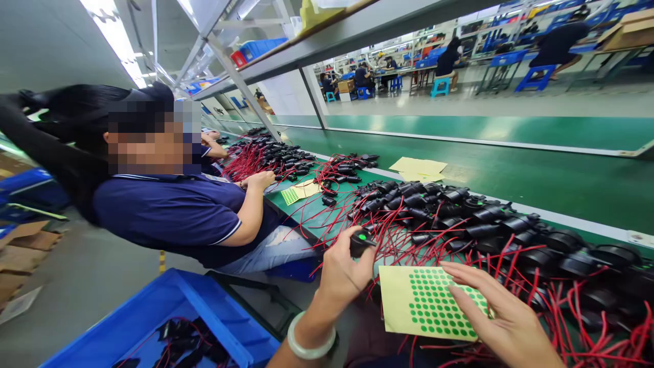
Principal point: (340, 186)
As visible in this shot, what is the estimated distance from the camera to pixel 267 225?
0.722 meters

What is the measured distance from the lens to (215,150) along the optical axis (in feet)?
4.078

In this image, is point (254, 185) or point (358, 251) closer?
point (358, 251)

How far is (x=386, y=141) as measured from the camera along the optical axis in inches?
41.85

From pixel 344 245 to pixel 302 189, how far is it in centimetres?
49.2

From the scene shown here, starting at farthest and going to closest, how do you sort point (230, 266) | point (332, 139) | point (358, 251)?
point (332, 139) > point (230, 266) > point (358, 251)

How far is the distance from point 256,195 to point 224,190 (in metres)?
0.101

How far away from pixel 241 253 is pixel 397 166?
2.626ft

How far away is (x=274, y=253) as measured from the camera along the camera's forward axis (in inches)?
26.46

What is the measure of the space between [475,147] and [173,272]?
1.362 m

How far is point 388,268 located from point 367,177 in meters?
0.432

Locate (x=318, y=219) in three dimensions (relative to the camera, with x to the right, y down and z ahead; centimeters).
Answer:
(-7.5, 15.1, 54.8)

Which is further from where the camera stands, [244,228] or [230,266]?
[230,266]

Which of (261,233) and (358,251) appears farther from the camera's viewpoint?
(261,233)

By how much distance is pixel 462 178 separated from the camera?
0.566 meters

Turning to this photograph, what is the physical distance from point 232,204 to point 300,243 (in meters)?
0.341

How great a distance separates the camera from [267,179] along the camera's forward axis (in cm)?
61.9

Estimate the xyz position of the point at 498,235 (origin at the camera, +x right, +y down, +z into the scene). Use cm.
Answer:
(32.4, 13.5, 32.8)

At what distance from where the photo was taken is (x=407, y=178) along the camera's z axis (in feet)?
2.030

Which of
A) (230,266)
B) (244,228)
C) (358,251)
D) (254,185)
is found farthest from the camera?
(230,266)

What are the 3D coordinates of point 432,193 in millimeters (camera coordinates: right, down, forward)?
(239, 26, 418)

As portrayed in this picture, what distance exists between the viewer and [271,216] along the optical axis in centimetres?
78.5

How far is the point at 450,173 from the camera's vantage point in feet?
1.968
